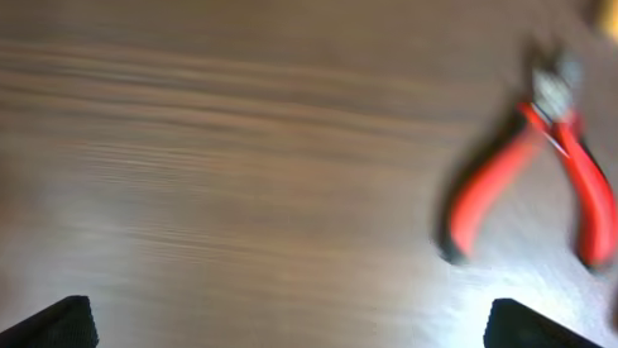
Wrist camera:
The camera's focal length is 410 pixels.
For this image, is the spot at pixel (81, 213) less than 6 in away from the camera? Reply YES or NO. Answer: NO
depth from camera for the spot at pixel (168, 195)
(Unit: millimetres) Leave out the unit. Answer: 228
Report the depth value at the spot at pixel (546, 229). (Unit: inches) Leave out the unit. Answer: 8.4
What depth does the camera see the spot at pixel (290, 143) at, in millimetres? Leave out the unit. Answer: 214
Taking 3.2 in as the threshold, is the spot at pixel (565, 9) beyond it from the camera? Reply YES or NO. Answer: YES
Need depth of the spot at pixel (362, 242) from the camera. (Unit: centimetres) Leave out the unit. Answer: 22.4
